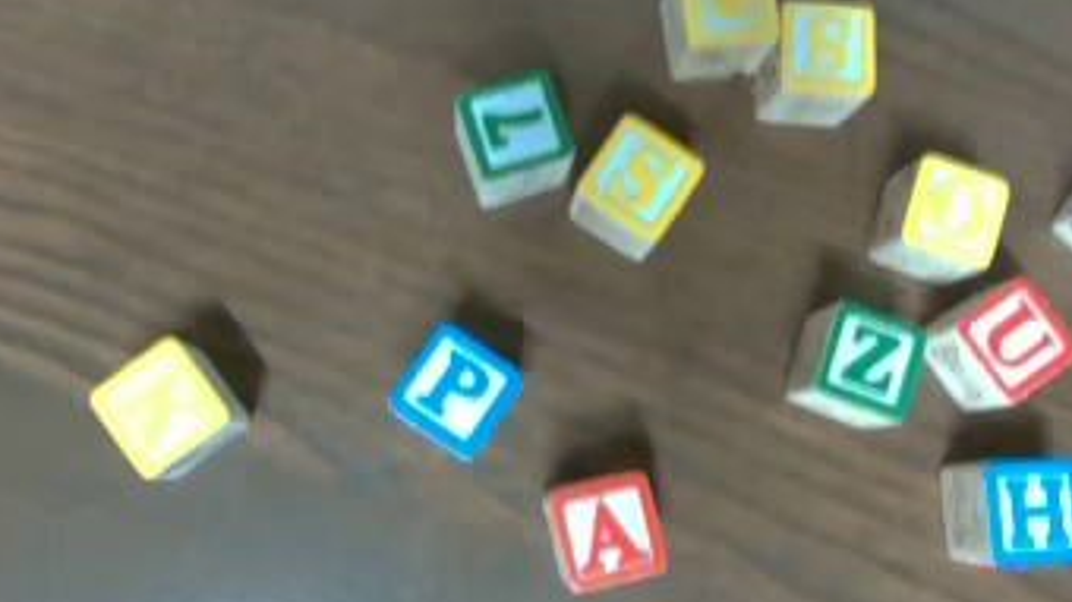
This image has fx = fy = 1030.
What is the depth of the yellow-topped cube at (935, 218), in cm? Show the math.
Real size ≈ 3.6 cm
Opposite edges: (881, 205), (997, 234)
Apparent size = √((997 − 881)² + (234 − 205)²) = 120 px
Depth = focal length × real size / apparent size = 1030 × 3.6 / 120 = 30.9 cm
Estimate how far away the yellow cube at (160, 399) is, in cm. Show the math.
Real size ≈ 3.6 cm
Opposite edges: (132, 360), (204, 459)
Apparent size = √((204 − 132)² + (459 − 360)²) = 122 px
Depth = focal length × real size / apparent size = 1030 × 3.6 / 122 = 30.4 cm
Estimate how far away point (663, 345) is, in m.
0.339
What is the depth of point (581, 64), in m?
0.350
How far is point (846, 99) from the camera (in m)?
0.326
